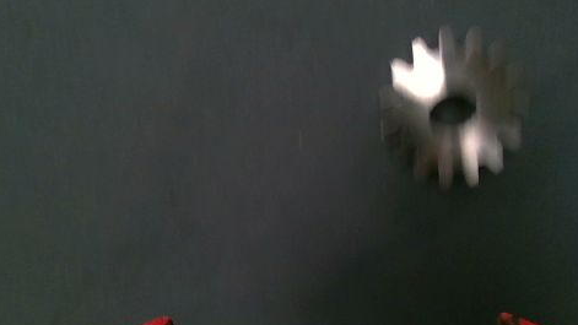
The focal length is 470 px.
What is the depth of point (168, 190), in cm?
21.9
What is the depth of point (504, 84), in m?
0.184
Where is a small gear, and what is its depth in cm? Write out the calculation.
Location: (454, 107)
Opposite edges: (412, 56), (502, 164)
Size in pixels = √((502 - 412)² + (164 - 56)²) = 141 px
Actual size ≈ 5.8 cm
Distance from the camera = focal length · actual size / size in pixels = 470 · 5.8 / 141 = 19.3 cm
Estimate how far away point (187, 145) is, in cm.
21.1
